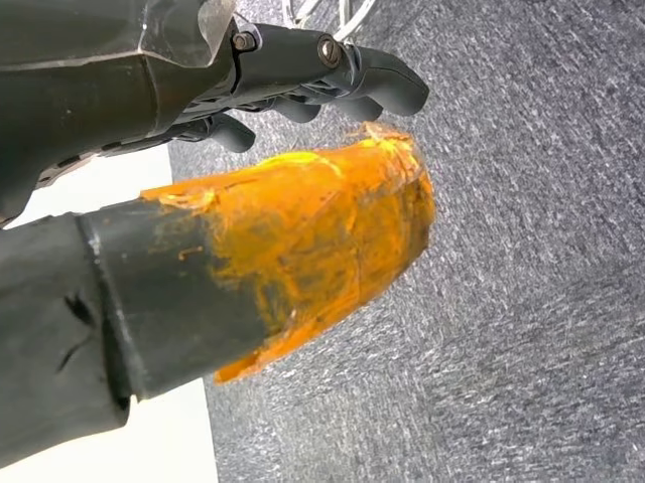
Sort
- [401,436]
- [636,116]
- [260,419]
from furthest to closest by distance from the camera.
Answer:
[260,419] → [401,436] → [636,116]

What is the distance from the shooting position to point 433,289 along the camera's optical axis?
70.2cm

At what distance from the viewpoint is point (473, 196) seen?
656 mm

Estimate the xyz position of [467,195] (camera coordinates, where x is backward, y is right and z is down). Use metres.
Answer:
(-0.664, 0.217, -0.069)

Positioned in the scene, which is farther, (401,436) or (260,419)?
(260,419)

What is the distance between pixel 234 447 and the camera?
1127 mm

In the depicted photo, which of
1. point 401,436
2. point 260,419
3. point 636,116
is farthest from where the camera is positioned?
point 260,419

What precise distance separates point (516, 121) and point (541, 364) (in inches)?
12.92

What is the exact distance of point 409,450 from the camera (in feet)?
2.361

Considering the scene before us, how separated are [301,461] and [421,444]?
1.082 ft

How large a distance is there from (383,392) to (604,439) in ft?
1.105

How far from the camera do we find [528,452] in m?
0.578

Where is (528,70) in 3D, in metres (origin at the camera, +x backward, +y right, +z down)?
(-0.597, 0.279, -0.232)

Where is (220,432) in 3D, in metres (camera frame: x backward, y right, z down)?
(-1.185, -0.283, 0.527)

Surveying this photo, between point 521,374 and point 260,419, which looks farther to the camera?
point 260,419

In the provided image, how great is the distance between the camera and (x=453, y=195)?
2.241 ft

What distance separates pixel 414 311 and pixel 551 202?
0.883ft

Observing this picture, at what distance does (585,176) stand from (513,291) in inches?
6.74

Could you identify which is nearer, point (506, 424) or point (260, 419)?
point (506, 424)

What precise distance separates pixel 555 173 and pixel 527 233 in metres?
0.084

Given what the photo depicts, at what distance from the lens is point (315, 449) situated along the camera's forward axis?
88.7cm

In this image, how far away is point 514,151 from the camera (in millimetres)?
609

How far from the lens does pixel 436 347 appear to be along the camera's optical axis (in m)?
0.692
